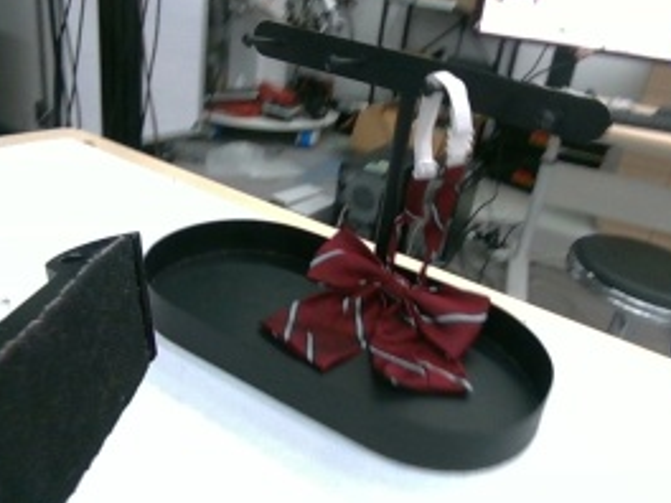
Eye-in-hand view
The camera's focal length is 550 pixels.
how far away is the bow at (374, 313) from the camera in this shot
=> About 16.0 inches from the camera.
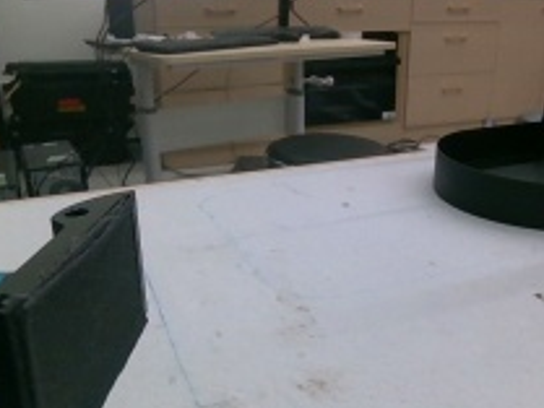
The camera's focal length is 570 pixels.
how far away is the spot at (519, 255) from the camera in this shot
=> About 13.0 inches from the camera.
